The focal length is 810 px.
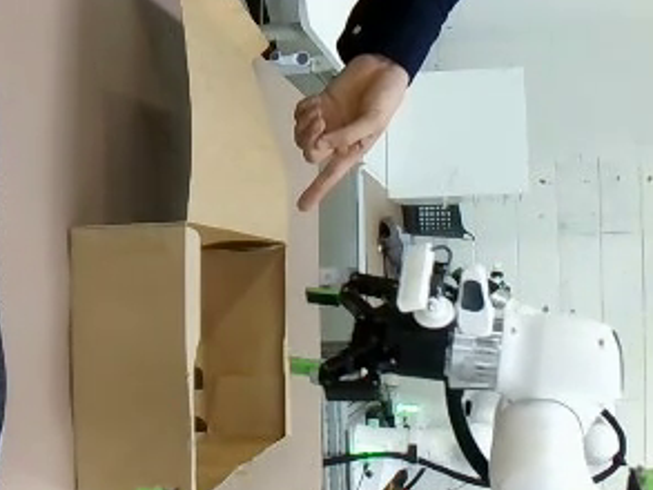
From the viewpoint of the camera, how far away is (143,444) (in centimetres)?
50.6

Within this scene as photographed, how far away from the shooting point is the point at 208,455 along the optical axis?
0.65 m

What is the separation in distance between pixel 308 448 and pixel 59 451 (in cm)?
63.2

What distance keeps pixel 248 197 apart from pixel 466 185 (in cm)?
176.8

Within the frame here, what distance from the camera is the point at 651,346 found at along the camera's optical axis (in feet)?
10.66

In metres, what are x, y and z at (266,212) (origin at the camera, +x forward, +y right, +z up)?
(0.663, -0.050, 0.027)

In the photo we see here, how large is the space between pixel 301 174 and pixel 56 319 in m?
0.64

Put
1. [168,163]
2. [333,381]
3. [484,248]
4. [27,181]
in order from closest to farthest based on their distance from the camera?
1. [27,181]
2. [168,163]
3. [333,381]
4. [484,248]

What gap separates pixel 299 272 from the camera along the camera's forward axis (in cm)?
107.6

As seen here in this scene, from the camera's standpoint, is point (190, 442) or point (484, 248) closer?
point (190, 442)

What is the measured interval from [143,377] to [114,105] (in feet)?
0.69

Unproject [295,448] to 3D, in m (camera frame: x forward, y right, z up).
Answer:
(1.024, -0.041, -0.264)

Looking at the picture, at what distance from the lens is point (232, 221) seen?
1.897 feet

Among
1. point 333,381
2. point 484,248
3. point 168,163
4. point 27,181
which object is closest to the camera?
point 27,181

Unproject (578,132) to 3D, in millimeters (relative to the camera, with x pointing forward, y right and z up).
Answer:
(3315, 1073, 482)

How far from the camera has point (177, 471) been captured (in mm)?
501

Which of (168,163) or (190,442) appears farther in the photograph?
(168,163)

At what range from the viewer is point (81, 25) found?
53.3 cm

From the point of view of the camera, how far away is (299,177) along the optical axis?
109.3cm

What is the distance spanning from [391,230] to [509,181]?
0.38 m

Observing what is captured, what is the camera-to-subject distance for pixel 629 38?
3.28m

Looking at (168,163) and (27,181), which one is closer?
(27,181)

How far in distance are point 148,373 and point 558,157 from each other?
3.06 meters
